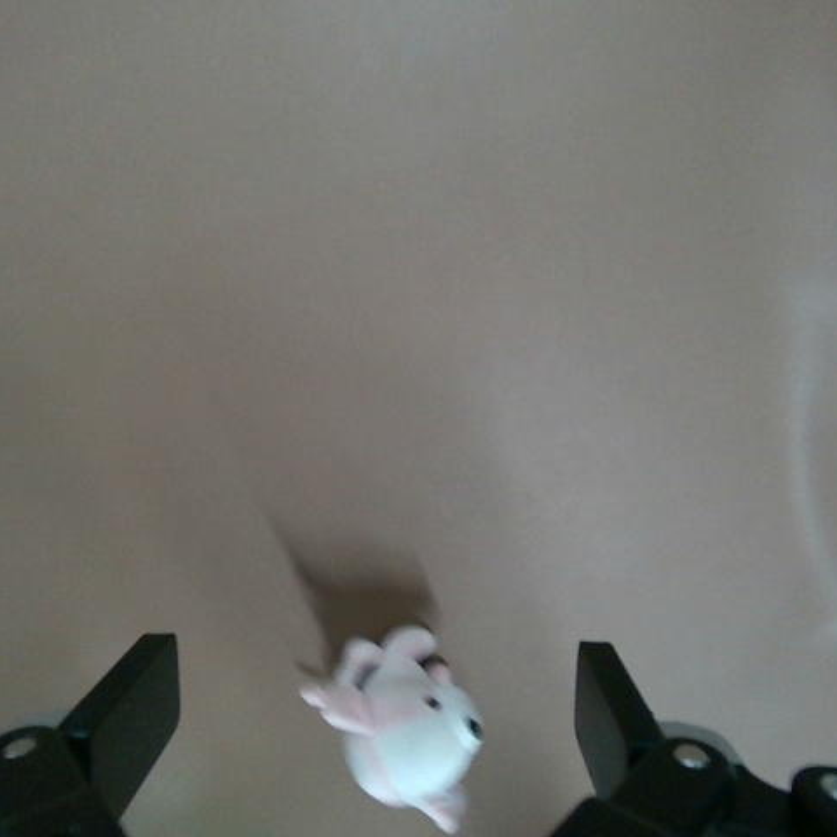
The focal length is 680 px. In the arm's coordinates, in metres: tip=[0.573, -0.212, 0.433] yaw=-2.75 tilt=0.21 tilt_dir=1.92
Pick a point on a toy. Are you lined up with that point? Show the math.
Toy: pixel (412, 731)
Spot straight below the gripper: (410, 354)
Gap right in the picture ≈ -0.004 m
Gap up in the picture ≈ -0.289 m
Picture right, in the arm's axes = (cos(yaw), sin(yaw)) = (cos(-2.75), sin(-2.75)) = (-0.924, -0.382)
Picture up, in the arm's axes = (-sin(yaw), cos(yaw)) = (0.382, -0.924)
Move = gap right × picture right + gap up × picture up = -0.004 × (-0.924, -0.382) + (-0.289) × (0.382, -0.924) = (-0.107, 0.269) m
Goal = tip + move = (0.573, -0.212) + (-0.107, 0.269) = (0.466, 0.057) m
Distance to move = √((-0.107)² + 0.269²) = 0.289 m
Lined up (within 0.02 m)? 0.289 ≥ 0.02, so no
